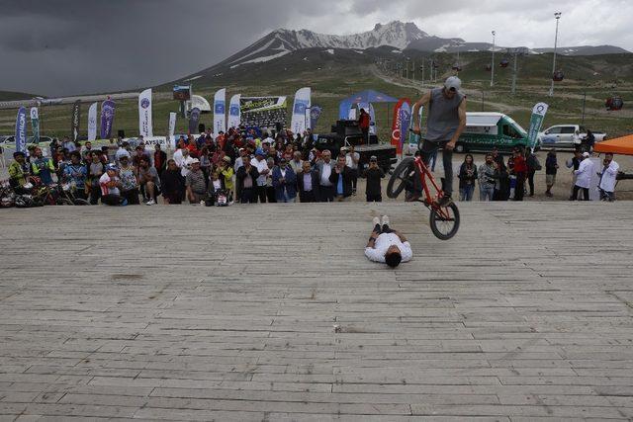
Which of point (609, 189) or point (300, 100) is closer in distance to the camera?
point (609, 189)

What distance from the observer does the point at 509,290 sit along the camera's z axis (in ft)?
18.6

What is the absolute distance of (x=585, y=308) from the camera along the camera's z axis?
5.12 metres

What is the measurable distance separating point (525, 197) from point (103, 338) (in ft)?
53.7

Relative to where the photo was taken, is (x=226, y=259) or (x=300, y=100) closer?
(x=226, y=259)

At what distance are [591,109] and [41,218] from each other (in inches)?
2550

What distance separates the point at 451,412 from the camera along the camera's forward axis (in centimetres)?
345

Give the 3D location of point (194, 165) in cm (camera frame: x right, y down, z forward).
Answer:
(-316, -118, 1227)

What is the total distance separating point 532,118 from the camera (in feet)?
80.1

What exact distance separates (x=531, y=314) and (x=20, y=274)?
6.69 meters

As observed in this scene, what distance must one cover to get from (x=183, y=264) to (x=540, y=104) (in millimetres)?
22223

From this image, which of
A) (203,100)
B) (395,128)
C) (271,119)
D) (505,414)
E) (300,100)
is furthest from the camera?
(203,100)

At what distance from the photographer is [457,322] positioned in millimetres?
4855

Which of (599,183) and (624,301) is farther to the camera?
(599,183)

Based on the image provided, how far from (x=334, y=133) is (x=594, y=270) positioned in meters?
17.8

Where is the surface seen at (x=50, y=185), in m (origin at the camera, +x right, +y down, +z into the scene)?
(-7.40, -0.72, 13.23)

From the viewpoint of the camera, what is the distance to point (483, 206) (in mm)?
10367

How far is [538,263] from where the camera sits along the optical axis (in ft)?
21.6

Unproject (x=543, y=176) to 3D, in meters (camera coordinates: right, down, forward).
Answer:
(10.76, -1.64, 22.50)

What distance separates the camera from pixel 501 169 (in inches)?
524

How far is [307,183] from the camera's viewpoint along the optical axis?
40.3 feet

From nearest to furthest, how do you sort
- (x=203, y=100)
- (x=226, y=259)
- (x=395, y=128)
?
1. (x=226, y=259)
2. (x=395, y=128)
3. (x=203, y=100)

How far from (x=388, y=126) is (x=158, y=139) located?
24.2 metres
